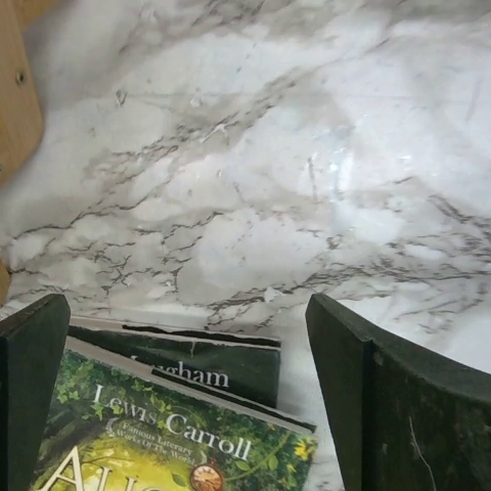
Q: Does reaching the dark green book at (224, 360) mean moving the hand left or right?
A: Right, no doubt.
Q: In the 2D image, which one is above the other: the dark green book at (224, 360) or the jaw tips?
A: The jaw tips appear above the dark green book at (224, 360) in the 2D image.
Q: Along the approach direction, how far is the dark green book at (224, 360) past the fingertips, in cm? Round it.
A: 2 centimetres.
